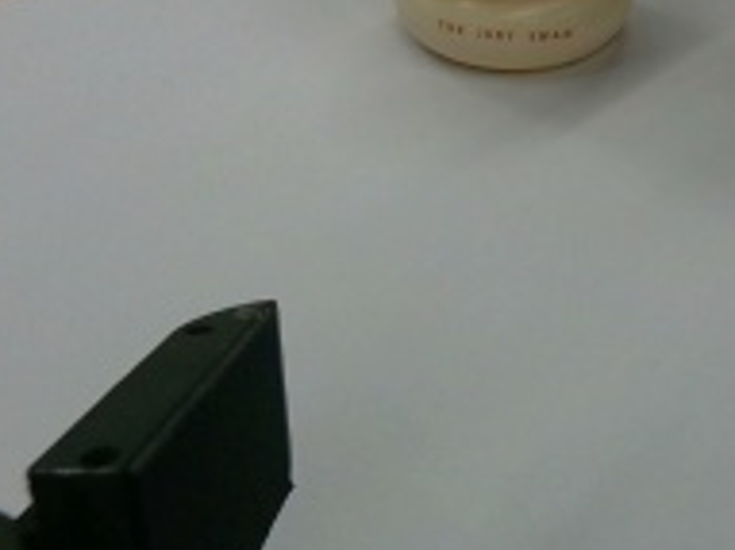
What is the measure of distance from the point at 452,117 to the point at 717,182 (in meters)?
0.105

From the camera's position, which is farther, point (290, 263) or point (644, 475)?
point (290, 263)

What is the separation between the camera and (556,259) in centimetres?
26.6

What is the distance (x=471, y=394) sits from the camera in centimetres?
23.1

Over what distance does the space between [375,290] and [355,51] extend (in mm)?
145

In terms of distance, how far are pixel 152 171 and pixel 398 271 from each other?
0.346 feet

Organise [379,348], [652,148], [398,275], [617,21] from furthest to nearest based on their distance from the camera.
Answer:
[617,21]
[652,148]
[398,275]
[379,348]

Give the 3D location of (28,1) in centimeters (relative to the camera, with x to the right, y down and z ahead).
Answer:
(-15.3, -12.7, 42.2)

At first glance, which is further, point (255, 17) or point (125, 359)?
point (255, 17)

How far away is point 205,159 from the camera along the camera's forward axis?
0.321 m

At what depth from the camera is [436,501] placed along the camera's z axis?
0.209 m

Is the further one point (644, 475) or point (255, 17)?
point (255, 17)

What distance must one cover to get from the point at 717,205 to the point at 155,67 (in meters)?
0.237

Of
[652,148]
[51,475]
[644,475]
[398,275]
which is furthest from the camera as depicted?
[652,148]

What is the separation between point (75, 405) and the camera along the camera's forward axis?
24.5 centimetres

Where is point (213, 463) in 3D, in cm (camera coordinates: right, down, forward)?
(-1.4, 1.8, 8.1)

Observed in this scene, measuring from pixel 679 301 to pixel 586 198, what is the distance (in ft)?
0.183

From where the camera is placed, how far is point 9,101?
0.360m

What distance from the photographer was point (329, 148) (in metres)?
0.320

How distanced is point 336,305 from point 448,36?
5.35 inches

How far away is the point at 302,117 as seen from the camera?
337 millimetres

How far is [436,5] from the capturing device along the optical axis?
33.4 centimetres

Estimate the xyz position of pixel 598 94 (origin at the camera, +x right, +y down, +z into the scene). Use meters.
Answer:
(0.094, -0.074, 0.330)
